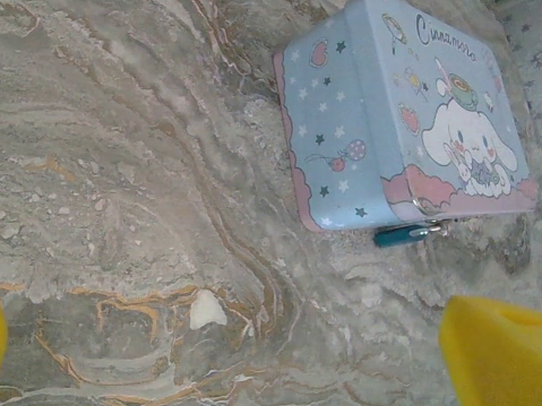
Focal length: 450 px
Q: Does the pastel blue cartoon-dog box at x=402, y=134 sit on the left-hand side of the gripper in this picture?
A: no
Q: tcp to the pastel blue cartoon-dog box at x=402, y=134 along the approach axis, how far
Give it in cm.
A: 13.5cm
